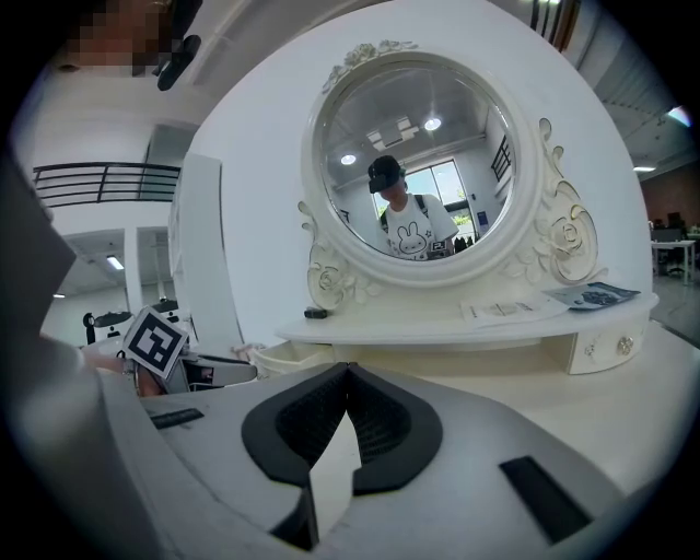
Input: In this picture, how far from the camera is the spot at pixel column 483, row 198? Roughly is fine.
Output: Approx. 25 cm.
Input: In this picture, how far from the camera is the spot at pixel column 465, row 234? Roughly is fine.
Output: Approx. 27 cm.
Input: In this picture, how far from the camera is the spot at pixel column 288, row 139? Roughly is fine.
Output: Approx. 45 cm.
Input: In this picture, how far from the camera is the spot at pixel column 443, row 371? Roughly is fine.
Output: Approx. 24 cm.
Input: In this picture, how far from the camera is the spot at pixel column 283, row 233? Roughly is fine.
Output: Approx. 52 cm.
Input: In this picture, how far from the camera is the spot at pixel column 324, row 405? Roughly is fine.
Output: Approx. 8 cm.
